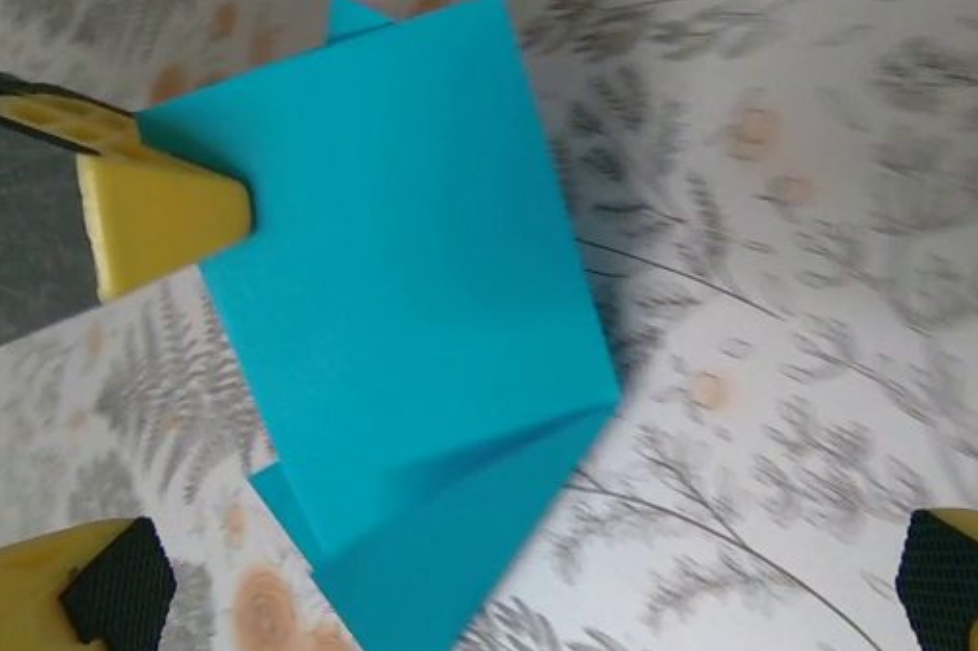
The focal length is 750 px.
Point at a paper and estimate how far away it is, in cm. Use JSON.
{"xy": [407, 322], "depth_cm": 19.5}
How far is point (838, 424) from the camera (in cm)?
17.5
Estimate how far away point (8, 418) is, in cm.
45.0
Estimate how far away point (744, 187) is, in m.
0.195
